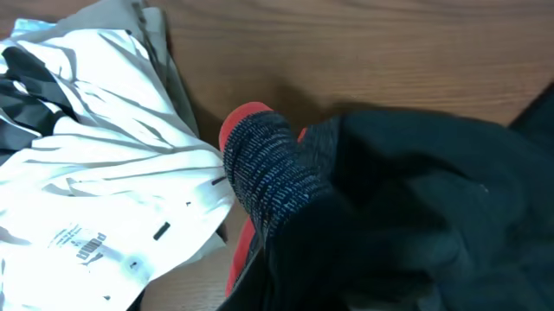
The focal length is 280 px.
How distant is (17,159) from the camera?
18.2 cm

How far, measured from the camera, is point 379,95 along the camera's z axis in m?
0.326

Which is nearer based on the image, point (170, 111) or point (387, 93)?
point (170, 111)

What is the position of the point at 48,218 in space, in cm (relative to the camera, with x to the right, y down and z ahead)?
(-14.6, 4.0, 17.6)

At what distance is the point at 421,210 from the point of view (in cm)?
27.1

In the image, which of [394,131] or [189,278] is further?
[394,131]

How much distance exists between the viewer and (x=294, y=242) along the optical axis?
0.278ft

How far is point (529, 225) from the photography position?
281mm

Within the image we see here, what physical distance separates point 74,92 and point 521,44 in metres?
0.488

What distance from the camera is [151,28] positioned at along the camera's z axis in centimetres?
30.2

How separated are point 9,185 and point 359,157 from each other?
0.286 metres

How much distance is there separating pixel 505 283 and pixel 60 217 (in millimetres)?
388

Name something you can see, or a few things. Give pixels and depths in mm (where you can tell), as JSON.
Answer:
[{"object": "white shirt", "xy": [95, 173], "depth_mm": 185}, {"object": "grey heathered waistband", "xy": [269, 180]}, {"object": "khaki garment", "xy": [152, 25], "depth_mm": 304}]

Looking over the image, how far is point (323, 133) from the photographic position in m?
0.309

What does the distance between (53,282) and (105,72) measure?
0.159 meters

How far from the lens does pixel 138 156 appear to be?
19.8 cm

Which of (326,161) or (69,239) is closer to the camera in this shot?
(69,239)

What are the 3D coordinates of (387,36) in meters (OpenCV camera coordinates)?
(0.133, -0.147, 0.345)
